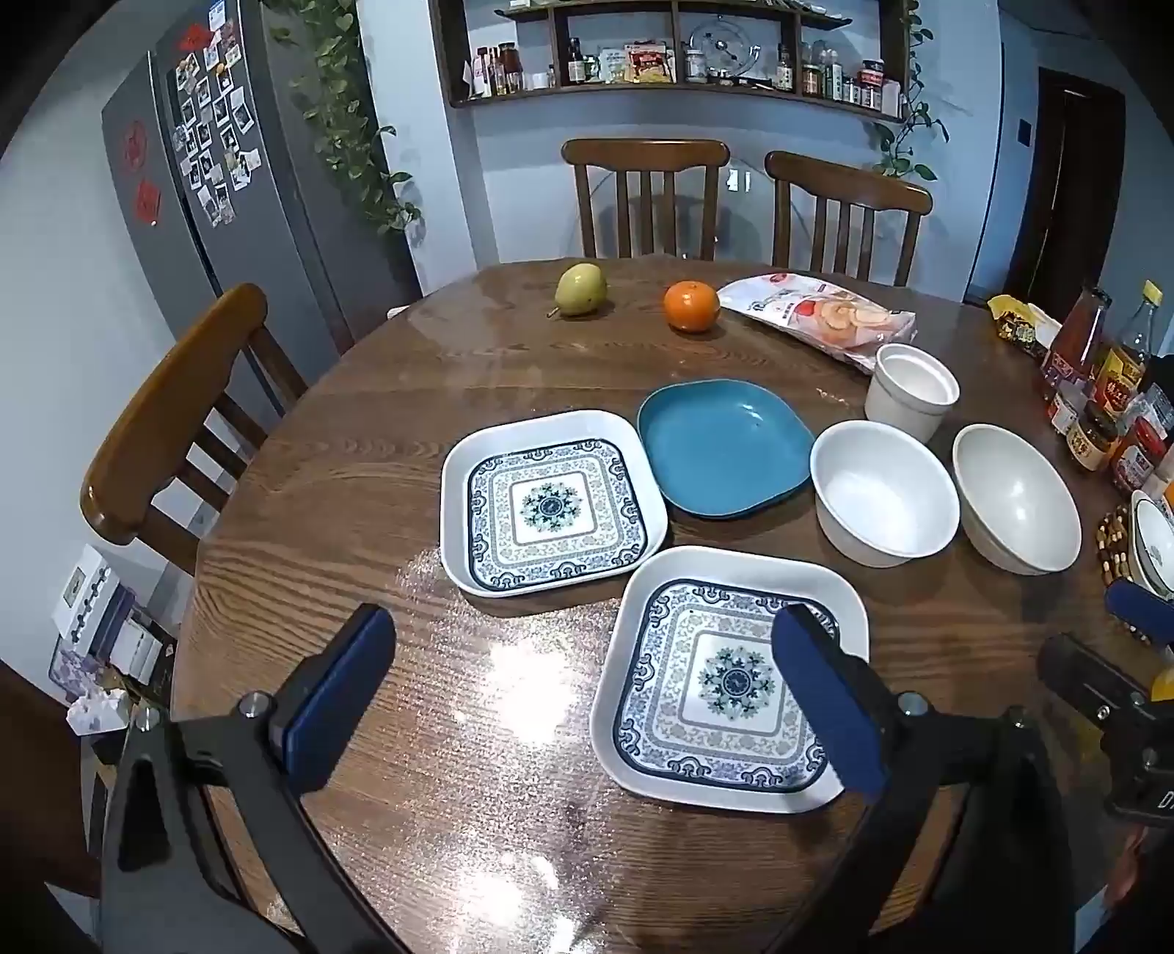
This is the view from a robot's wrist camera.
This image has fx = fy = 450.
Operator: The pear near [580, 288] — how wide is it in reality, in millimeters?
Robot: 58
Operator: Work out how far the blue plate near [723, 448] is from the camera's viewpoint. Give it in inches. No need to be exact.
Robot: 13
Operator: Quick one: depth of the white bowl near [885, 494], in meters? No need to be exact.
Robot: 0.29
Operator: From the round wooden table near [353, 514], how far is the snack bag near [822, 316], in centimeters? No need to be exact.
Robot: 48
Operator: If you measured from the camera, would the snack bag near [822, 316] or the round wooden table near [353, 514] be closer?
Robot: round wooden table
